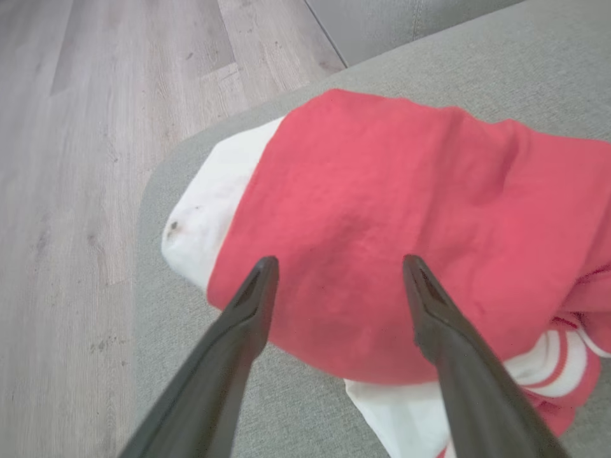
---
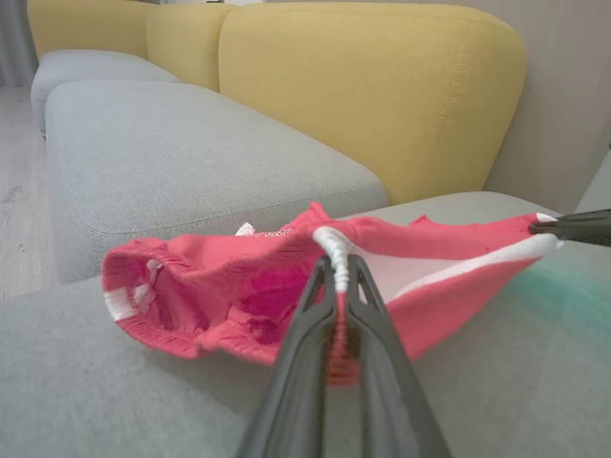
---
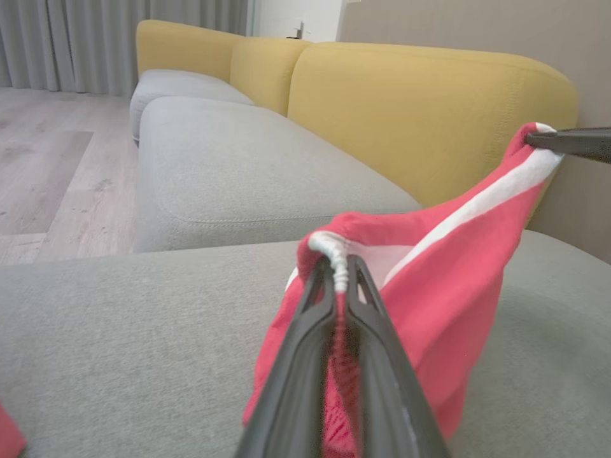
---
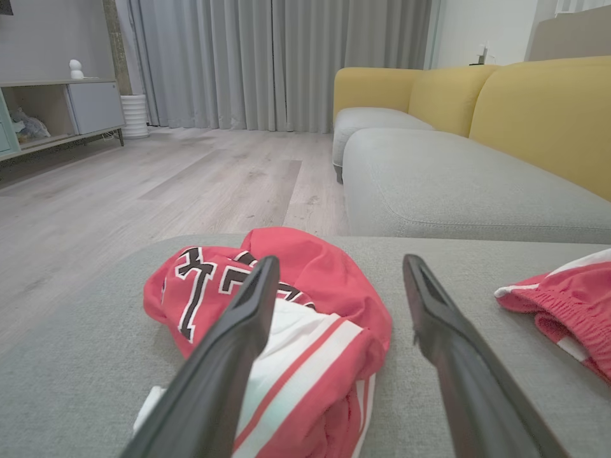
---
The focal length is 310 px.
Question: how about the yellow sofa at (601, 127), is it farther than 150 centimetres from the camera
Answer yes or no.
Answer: No.

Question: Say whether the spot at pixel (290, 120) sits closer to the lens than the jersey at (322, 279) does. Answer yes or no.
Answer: No.

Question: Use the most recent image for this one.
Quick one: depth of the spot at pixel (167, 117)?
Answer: 364.6 centimetres.

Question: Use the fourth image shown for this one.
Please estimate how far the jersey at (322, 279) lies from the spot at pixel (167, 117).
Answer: 395.7 centimetres.

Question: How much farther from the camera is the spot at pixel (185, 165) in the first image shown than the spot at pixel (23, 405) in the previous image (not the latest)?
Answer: 14.8 centimetres.

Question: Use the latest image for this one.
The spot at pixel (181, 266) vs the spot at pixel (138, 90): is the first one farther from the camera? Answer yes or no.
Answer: No.

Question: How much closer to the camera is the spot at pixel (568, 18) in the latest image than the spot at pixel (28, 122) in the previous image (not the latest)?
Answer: 70.4 centimetres.

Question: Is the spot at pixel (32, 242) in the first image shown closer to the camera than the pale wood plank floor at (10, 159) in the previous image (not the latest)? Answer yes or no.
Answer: Yes.

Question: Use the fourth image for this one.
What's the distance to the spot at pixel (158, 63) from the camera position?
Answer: 342.1 centimetres.

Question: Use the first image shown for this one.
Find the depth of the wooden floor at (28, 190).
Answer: 104.5 centimetres.

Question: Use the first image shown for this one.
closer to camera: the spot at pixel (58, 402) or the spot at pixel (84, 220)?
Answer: The spot at pixel (58, 402).

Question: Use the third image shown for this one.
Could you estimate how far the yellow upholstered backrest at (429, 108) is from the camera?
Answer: 72.9 centimetres.

